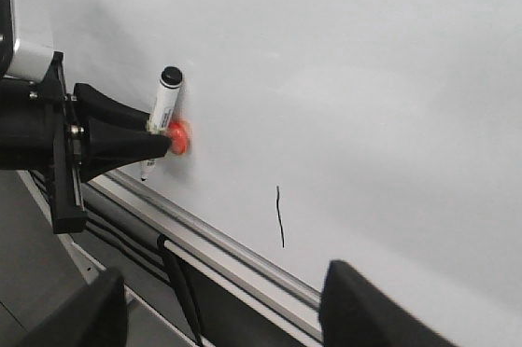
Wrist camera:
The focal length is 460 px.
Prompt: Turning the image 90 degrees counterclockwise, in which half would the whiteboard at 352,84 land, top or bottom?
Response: Top.

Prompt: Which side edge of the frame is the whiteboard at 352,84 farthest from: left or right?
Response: Left.

